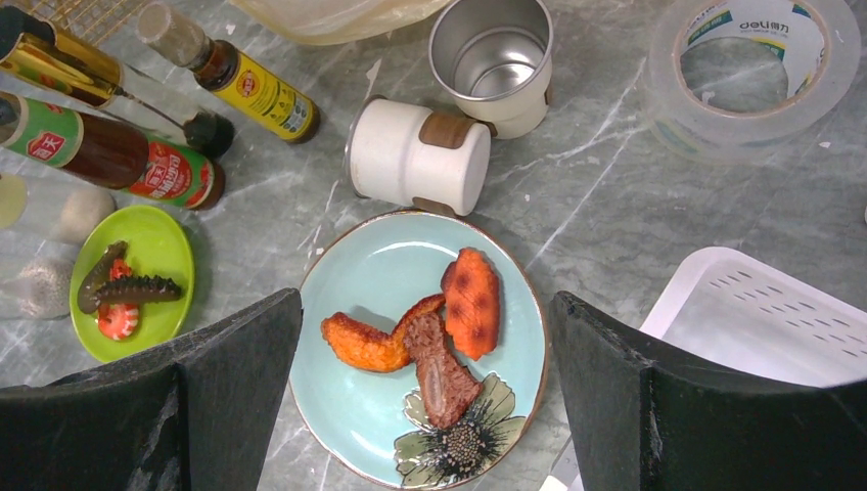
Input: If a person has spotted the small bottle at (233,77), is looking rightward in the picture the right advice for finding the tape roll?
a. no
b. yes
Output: b. yes
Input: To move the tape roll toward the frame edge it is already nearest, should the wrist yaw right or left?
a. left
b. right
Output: a. left
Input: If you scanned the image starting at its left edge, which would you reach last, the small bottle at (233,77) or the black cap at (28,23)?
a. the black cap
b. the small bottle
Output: b. the small bottle
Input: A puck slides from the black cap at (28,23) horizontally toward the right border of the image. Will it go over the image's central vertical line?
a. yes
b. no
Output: a. yes
